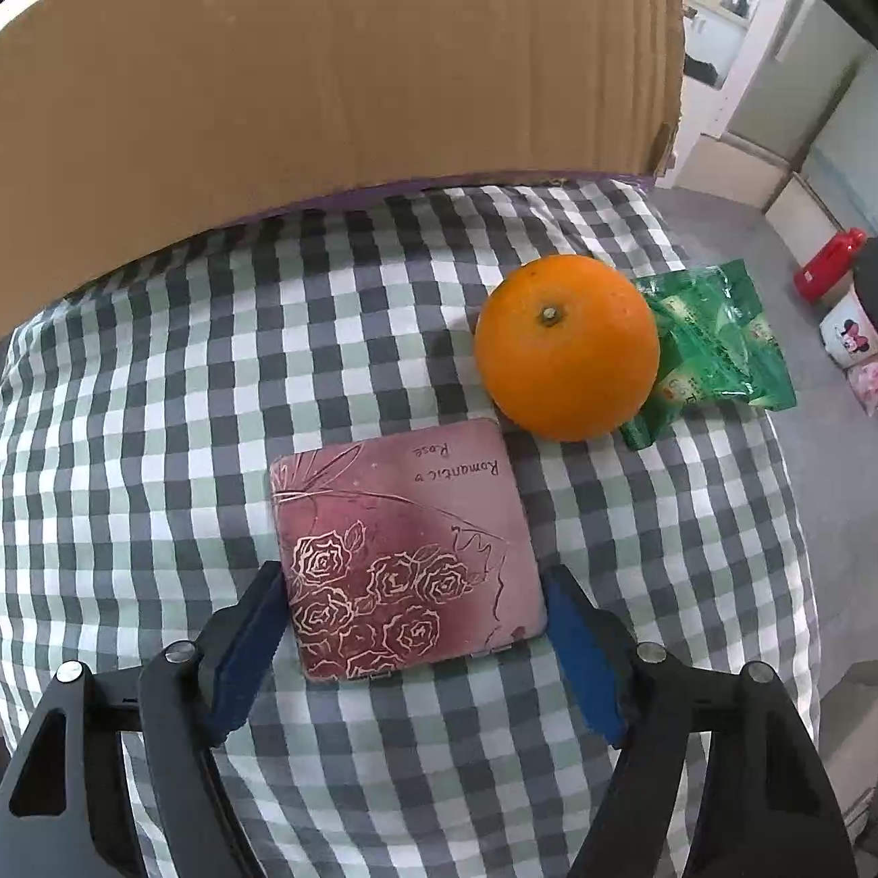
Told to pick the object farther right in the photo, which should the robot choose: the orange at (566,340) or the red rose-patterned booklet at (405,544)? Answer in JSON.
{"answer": "the orange"}

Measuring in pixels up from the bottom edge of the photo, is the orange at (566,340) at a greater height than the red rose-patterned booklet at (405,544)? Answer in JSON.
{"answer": "yes"}

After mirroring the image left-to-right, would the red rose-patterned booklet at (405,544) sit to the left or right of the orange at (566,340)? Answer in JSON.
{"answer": "right"}

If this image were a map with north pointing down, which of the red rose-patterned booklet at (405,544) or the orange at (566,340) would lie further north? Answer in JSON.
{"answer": "the red rose-patterned booklet"}

